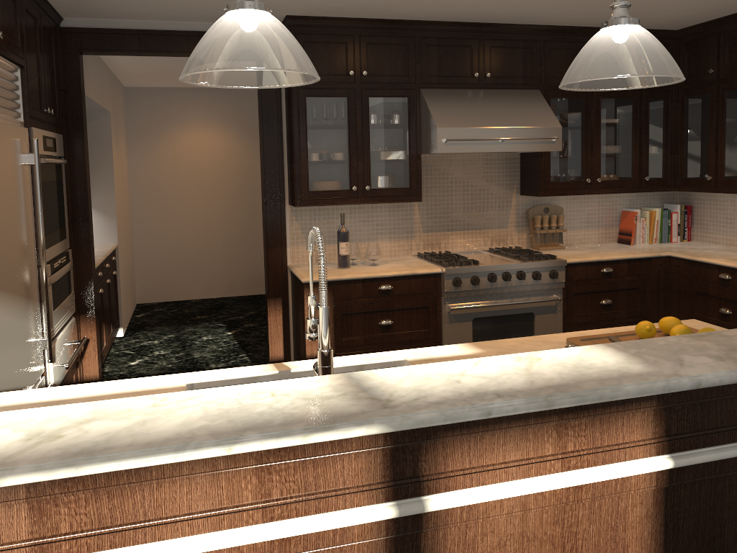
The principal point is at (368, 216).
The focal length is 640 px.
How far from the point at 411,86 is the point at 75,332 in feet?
8.90

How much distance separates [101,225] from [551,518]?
5.54 meters

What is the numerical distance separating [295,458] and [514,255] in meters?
3.61

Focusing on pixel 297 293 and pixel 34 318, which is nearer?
pixel 34 318

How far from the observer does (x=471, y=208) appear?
194 inches

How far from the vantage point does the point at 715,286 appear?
4.31 m

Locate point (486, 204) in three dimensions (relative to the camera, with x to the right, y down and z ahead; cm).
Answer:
(92, -9, 496)

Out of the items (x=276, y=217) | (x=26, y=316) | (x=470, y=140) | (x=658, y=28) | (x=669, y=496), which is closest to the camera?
(x=669, y=496)

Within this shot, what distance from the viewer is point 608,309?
4.62 meters

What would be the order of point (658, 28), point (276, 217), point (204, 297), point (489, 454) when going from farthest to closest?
point (204, 297), point (658, 28), point (276, 217), point (489, 454)

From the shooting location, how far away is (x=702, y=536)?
1562 millimetres

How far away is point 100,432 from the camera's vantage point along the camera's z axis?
1261mm

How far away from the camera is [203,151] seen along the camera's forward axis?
776 cm

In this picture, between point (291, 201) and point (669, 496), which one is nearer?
point (669, 496)

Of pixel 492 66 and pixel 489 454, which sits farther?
pixel 492 66

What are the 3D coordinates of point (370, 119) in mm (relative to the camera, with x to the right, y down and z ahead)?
(12, -667, 4359)

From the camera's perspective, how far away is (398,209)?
15.6ft

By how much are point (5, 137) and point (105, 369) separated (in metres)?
2.97

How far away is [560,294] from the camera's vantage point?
176 inches

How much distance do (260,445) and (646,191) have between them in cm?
450

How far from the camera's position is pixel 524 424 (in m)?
1.39

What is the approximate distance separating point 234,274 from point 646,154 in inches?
198

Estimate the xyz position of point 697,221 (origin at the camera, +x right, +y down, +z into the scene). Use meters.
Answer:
(2.71, 0.04, 5.24)
